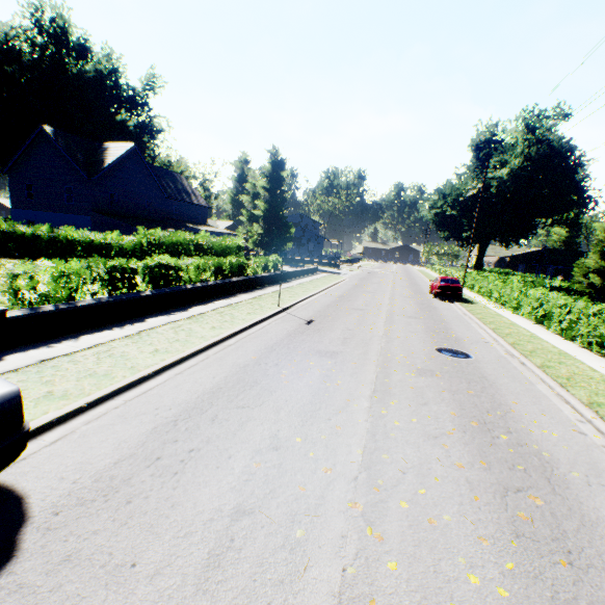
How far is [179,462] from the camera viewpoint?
4296 mm

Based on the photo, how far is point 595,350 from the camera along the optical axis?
13.3 metres

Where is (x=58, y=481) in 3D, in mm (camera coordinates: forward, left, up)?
(3760, 2825, -2087)

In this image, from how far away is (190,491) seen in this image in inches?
150

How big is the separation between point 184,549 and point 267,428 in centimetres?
229

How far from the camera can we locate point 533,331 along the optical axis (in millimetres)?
15608

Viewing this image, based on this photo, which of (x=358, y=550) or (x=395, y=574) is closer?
(x=395, y=574)

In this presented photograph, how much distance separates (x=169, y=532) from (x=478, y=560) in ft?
10.3

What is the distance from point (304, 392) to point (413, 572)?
12.7ft

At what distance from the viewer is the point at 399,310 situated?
59.3 feet

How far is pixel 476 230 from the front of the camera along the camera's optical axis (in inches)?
1990

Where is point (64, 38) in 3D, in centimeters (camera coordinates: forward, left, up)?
(4323, 3012, 3325)

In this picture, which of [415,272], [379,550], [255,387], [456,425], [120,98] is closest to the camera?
[379,550]

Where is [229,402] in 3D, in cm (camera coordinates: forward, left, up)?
(601, 134, -185)

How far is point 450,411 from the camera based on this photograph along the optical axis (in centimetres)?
660

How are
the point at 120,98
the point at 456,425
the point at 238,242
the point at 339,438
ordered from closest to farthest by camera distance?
the point at 339,438 → the point at 456,425 → the point at 238,242 → the point at 120,98

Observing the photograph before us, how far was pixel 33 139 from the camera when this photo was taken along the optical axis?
3193 cm

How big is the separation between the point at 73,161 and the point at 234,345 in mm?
31660

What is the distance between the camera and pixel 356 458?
4.74 m

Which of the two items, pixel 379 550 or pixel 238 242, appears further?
pixel 238 242

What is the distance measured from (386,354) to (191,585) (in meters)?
7.92

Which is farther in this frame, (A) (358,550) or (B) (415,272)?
(B) (415,272)

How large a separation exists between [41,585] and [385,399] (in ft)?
18.7
